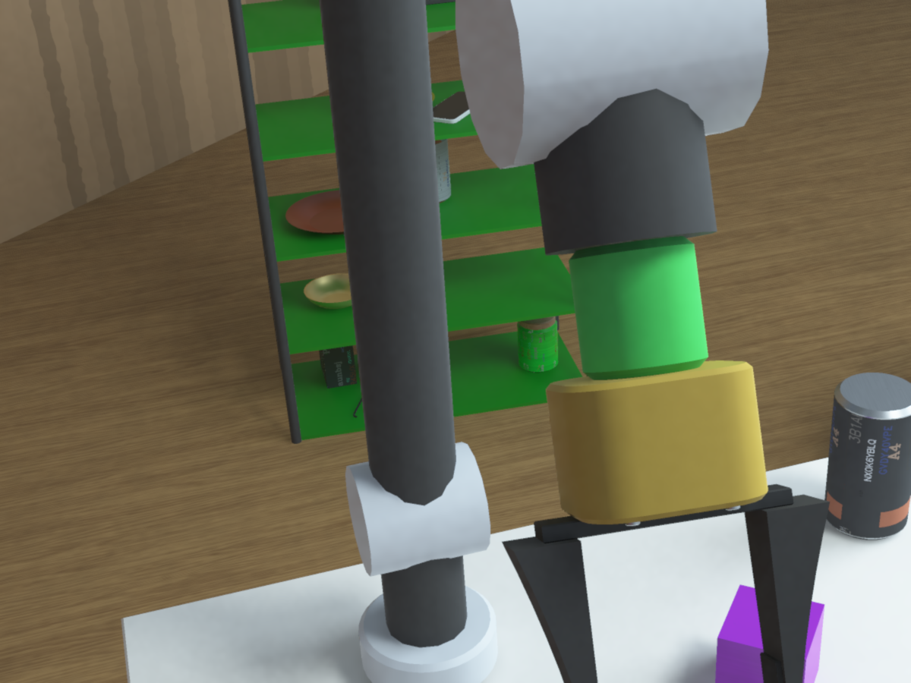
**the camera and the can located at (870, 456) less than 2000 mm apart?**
Yes.

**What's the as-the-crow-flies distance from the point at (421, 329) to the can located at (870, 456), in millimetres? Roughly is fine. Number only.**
411

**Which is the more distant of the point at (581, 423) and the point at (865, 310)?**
point at (865, 310)

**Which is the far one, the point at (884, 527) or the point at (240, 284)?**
point at (240, 284)

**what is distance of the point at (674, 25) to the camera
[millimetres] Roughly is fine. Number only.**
416

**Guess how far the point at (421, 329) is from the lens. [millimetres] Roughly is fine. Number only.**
816

